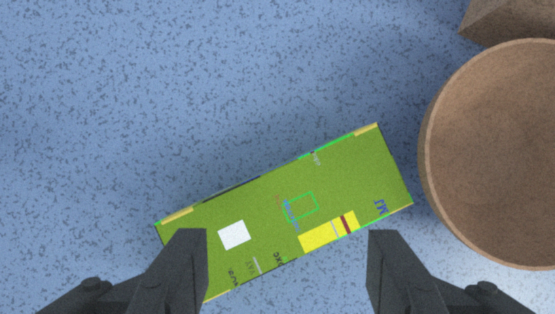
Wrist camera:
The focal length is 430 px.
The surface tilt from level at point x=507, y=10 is 90°.
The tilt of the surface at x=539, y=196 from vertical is 39°.
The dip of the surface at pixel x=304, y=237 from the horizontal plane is 0°.
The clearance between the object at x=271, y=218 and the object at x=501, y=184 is 7 mm.
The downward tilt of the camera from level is 86°.
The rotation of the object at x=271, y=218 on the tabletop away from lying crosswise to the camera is 25°.
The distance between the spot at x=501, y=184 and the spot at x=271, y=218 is 146 mm.
